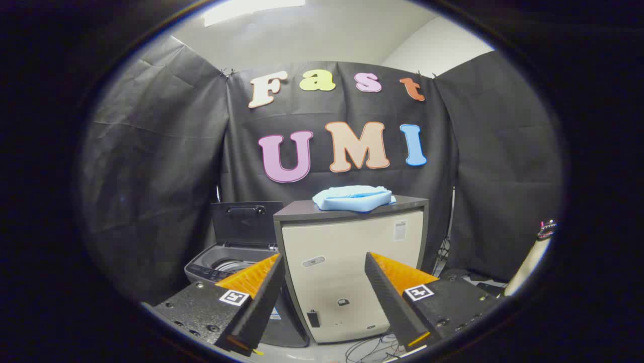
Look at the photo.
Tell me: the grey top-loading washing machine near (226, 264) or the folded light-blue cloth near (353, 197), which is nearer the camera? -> The folded light-blue cloth.
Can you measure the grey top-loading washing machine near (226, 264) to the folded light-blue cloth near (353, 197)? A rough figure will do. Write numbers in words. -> Sixty-two centimetres.
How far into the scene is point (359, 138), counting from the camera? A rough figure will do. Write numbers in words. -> Eighty-six centimetres.
